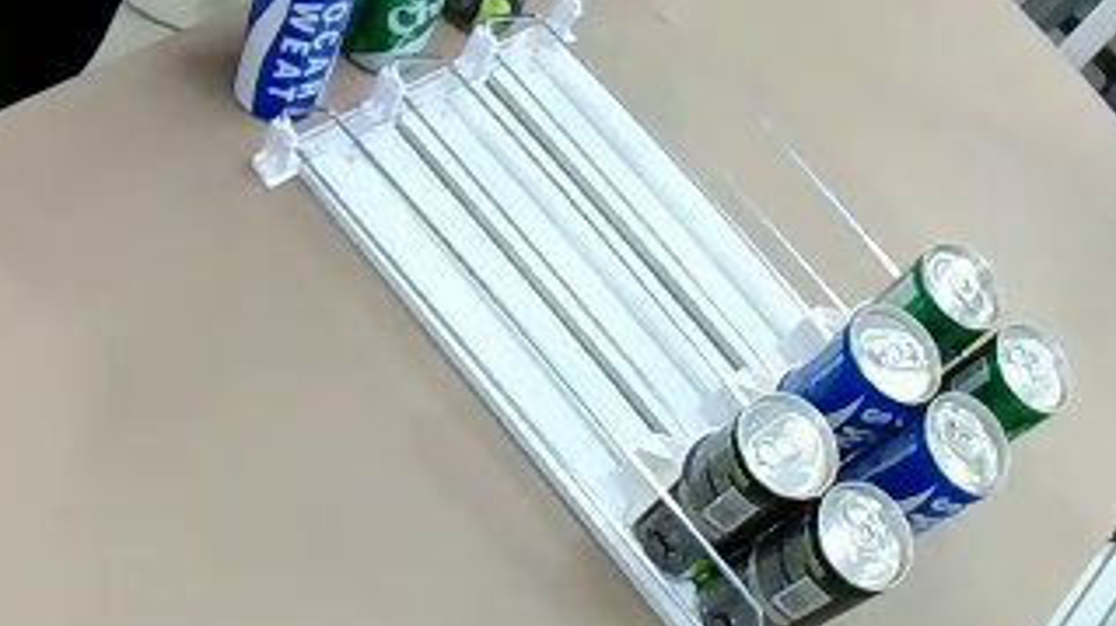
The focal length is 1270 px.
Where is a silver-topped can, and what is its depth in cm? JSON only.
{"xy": [771, 463], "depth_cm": 54.1}
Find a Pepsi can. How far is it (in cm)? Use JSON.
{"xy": [879, 368], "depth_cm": 55.7}
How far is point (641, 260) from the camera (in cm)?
71.8
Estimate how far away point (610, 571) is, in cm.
63.9
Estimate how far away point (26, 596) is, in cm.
55.3
